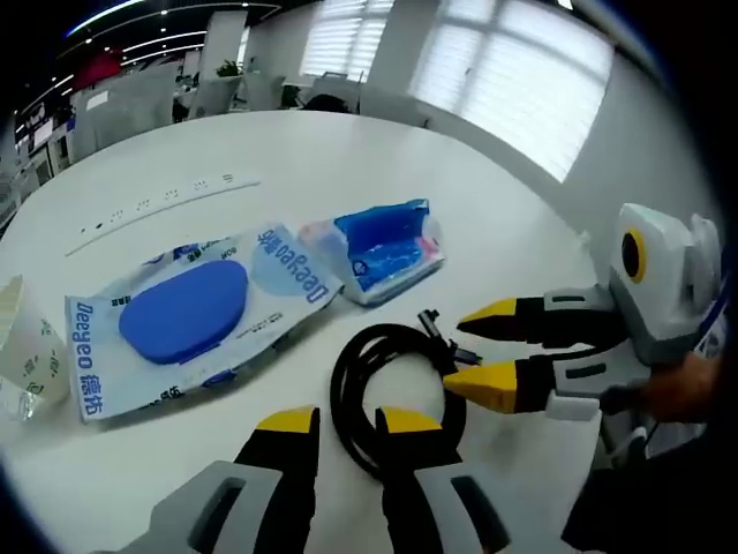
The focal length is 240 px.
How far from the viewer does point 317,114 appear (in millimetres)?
633

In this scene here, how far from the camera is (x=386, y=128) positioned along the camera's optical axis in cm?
64.4

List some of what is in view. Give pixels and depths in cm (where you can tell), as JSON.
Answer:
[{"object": "clear plastic cup", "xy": [23, 346]}, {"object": "blue tissue pack", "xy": [381, 248], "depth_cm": 23.6}, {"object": "blue lid", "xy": [185, 312], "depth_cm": 15.1}, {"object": "coiled black cable", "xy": [392, 392]}, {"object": "flat white power strip", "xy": [158, 201], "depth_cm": 23.6}, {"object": "white table", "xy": [346, 150], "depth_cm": 42.6}]

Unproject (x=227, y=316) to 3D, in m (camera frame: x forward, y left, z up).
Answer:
(0.158, 0.096, -0.018)

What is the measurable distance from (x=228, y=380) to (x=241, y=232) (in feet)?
0.468

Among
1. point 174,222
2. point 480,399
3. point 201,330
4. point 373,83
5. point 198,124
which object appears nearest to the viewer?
point 480,399

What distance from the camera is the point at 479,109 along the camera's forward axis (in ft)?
4.877

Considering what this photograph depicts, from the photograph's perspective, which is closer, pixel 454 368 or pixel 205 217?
pixel 454 368

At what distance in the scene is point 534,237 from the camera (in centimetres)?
40.6

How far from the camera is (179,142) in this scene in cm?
37.1

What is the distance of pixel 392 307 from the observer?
0.215 metres

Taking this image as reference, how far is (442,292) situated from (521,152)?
1.932 m

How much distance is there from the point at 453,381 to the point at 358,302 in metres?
0.104

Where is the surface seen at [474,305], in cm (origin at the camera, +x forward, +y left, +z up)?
(23.9, -12.1, -1.5)

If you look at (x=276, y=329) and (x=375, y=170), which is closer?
(x=276, y=329)

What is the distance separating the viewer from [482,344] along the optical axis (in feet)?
0.706

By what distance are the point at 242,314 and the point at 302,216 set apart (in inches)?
5.56

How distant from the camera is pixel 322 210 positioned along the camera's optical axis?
277mm
